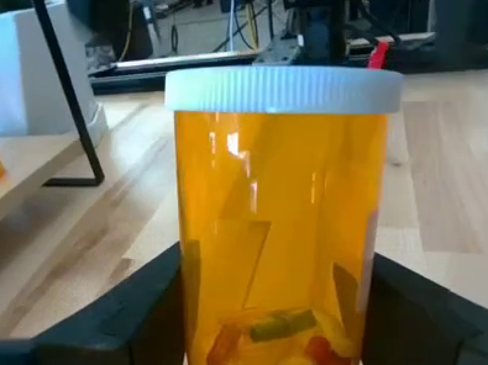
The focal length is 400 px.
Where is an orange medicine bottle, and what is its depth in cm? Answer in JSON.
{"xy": [277, 210], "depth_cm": 7.3}
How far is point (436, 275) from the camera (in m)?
0.199
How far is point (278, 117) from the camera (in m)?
0.067
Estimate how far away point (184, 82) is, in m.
0.072
